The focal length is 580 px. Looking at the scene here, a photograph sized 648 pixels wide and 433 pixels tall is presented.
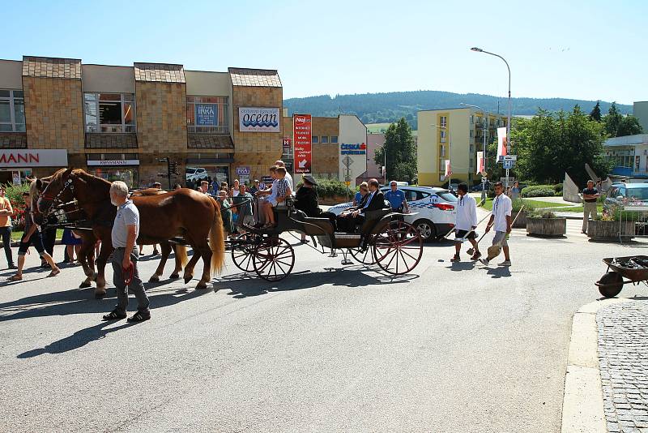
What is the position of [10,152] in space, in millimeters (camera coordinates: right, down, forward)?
(-18527, -3753, 34344)

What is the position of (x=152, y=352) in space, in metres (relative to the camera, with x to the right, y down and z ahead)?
(-2.00, 1.58, 6.78)

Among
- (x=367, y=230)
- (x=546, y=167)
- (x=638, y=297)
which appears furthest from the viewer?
(x=546, y=167)

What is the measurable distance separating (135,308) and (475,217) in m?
8.48

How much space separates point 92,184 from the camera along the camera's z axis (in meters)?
10.1

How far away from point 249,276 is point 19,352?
222 inches

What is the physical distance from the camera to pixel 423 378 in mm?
5992

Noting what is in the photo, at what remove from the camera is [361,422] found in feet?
16.2

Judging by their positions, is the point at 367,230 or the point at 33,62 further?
the point at 33,62

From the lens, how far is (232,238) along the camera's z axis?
11.8 m

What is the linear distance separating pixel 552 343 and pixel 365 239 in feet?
17.5

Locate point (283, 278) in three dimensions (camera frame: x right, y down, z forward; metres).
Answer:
(-0.81, 1.23, 11.53)

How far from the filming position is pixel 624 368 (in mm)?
5957

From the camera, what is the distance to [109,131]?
3766cm

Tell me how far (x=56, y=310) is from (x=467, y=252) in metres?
9.23

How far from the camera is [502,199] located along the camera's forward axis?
13484 millimetres

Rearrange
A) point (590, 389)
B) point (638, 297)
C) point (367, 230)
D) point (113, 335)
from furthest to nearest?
1. point (367, 230)
2. point (638, 297)
3. point (113, 335)
4. point (590, 389)

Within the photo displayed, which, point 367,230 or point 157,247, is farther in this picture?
point 157,247

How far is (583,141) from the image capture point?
56.7 m

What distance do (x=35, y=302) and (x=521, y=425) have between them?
7935 millimetres

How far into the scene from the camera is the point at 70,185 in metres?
10.0

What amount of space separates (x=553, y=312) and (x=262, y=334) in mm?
4496

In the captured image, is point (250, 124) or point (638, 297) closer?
point (638, 297)
